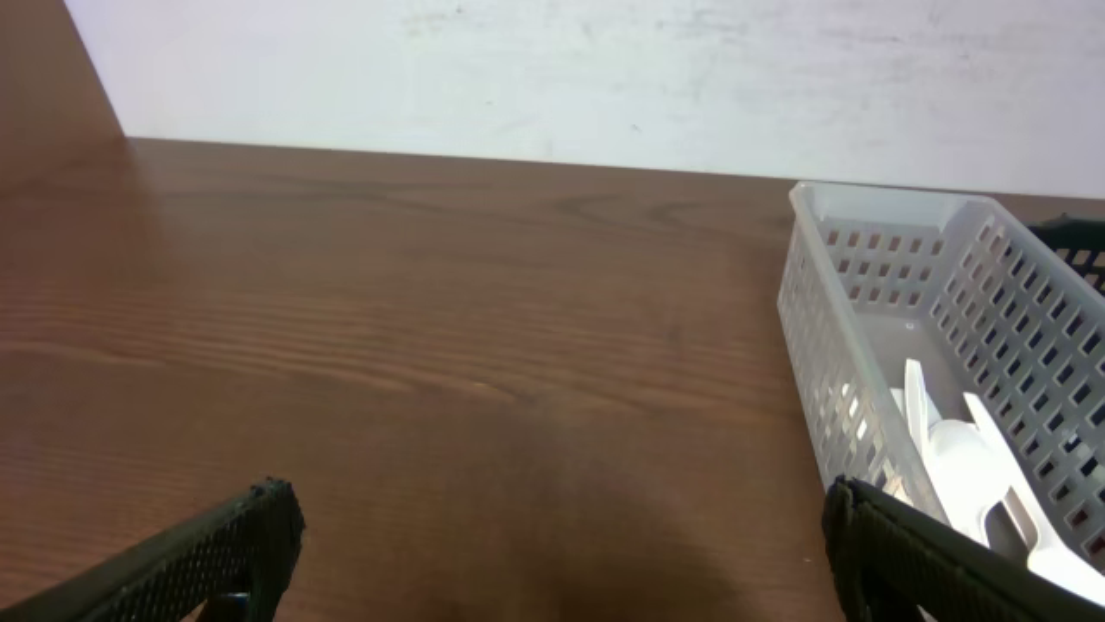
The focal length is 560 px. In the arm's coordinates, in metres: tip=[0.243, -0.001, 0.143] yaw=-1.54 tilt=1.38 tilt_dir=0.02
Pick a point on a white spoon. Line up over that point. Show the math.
White spoon: pixel (1057, 564)
Where the gripper would land: below the image
Offset right in the image ≈ 0.221 m
Offset up in the image ≈ 0.070 m
Image right, in the arm's axes = (cos(yaw), sin(yaw)) = (cos(-1.54), sin(-1.54)) = (0.031, -1.000)
Image up, in the arm's axes = (-sin(yaw), cos(yaw)) = (1.000, 0.031)
Move = offset right × image right + offset up × image up = 0.221 × (0.031, -1.000) + 0.070 × (1.000, 0.031) = (0.077, -0.219) m
Goal = tip + move = (0.243, -0.001) + (0.077, -0.219) = (0.320, -0.220) m
Distance to move = √(0.077² + (-0.219)²) = 0.232 m
Lined up before moving (within 0.02 m)? 0.232 ≥ 0.02, so no
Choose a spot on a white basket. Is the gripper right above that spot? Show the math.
White basket: pixel (922, 279)
Where the gripper would land: below the image
Offset right in the image ≈ 0.257 m
Offset up in the image ≈ 0.263 m
Image right, in the arm's axes = (cos(yaw), sin(yaw)) = (cos(-1.54), sin(-1.54)) = (0.031, -1.000)
Image up, in the arm's axes = (-sin(yaw), cos(yaw)) = (1.000, 0.031)
Move = offset right × image right + offset up × image up = 0.257 × (0.031, -1.000) + 0.263 × (1.000, 0.031) = (0.271, -0.249) m
Goal = tip + move = (0.243, -0.001) + (0.271, -0.249) = (0.514, -0.250) m
Distance to move = √(0.271² + (-0.249)²) = 0.368 m
Lined up (within 0.02 m)? 0.368 ≥ 0.02, so no
